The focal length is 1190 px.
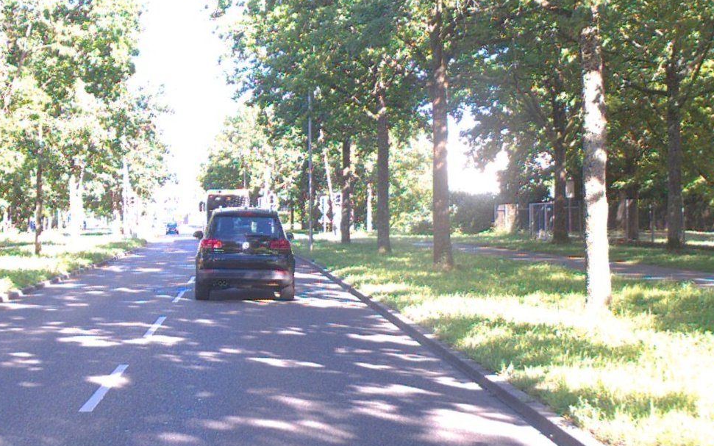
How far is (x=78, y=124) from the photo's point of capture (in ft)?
146

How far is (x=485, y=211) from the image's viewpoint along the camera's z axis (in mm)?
70776

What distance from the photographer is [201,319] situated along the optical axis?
57.5ft

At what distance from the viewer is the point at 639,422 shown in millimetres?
7907

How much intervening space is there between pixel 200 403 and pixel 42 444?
2.16 meters

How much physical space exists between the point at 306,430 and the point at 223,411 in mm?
1053

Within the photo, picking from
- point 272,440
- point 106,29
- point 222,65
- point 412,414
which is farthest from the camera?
point 222,65

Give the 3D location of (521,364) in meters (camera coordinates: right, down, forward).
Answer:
(1.53, 1.26, 11.16)

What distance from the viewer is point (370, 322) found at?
17.3m

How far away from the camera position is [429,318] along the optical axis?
16.2m

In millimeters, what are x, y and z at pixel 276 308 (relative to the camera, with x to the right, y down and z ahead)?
(-1343, 1364, 19715)

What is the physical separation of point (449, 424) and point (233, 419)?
63.7 inches

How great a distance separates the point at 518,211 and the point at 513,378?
174ft

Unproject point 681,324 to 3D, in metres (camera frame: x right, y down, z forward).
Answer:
(3.99, 1.19, 14.91)

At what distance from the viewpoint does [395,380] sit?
1138 centimetres

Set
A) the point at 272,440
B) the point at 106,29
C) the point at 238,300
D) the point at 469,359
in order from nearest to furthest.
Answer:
1. the point at 272,440
2. the point at 469,359
3. the point at 238,300
4. the point at 106,29

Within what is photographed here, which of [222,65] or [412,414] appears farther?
[222,65]

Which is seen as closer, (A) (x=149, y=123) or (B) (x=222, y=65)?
(B) (x=222, y=65)

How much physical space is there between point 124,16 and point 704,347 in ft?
87.9

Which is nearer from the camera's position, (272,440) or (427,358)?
(272,440)

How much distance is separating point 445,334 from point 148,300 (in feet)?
28.4

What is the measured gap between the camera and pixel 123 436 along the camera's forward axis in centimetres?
813

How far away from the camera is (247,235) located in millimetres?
20727
